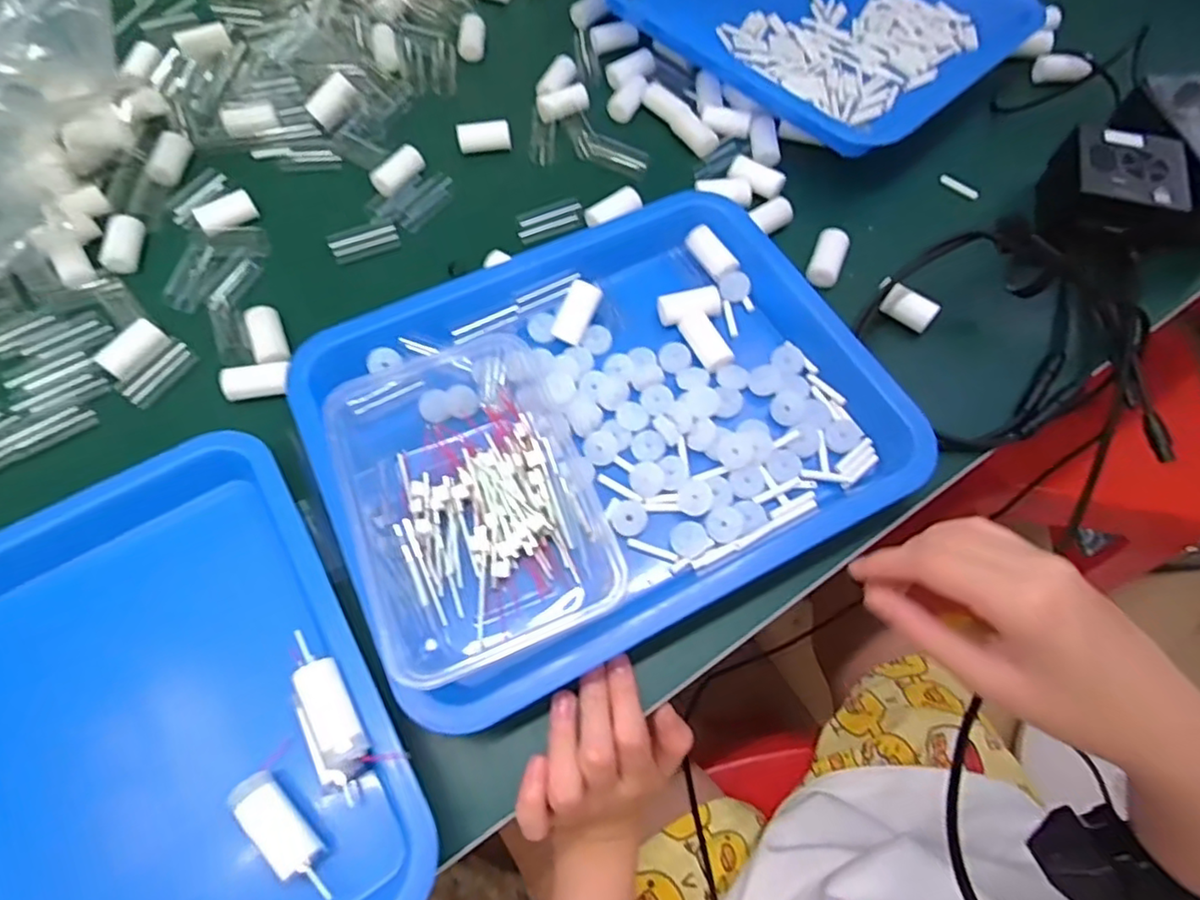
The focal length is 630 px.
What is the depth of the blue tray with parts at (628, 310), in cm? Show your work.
Edge pixels: (390, 685), (909, 396)
True size: about 36.9 cm
Apparent size = sqrt((909 - 390)^2 + (685 - 396)^2) = 594 px
Distance from the camera = focal length * true size / apparent size = 630 * 36.9 / 594 = 39.1 cm
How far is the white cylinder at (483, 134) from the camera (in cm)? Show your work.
Edge pixels: (457, 140), (510, 134)
True size: about 4.4 cm
Apparent size = sqrt((510 - 457)^2 + (140 - 134)^2) = 53 px
Distance from the camera = focal length * true size / apparent size = 630 * 4.4 / 53 = 52.3 cm
